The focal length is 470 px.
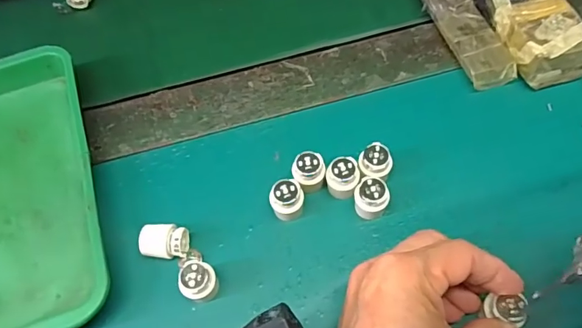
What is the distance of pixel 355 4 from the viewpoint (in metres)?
0.416

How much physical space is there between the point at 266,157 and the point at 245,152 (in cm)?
1.6

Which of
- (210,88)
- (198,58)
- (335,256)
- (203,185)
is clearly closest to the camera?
(335,256)

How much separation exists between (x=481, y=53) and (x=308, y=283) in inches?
8.32

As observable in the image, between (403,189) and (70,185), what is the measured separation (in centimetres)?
23.1

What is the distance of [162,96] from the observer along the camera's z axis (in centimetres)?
36.3

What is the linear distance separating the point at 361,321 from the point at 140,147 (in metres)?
0.207

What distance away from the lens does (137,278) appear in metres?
0.293

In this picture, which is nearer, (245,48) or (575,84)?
(575,84)

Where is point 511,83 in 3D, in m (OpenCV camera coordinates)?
(0.164, -0.059, 0.348)

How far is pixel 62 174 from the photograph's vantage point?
332 mm

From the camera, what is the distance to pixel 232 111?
0.352 m

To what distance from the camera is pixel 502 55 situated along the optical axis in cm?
34.7

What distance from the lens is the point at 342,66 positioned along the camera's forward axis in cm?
36.7

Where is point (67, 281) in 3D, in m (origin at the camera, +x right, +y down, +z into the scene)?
(-0.141, 0.074, 0.297)

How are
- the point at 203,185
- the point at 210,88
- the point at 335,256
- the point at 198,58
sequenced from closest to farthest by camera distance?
the point at 335,256, the point at 203,185, the point at 210,88, the point at 198,58

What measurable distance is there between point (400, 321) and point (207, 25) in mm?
314

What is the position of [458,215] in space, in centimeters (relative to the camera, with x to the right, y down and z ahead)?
(10.9, 3.4, 30.6)

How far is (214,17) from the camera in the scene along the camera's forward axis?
42.5 cm

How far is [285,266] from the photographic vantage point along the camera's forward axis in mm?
295

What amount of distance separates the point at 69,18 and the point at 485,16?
1.164ft

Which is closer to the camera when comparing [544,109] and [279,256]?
[279,256]

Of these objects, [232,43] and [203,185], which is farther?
[232,43]
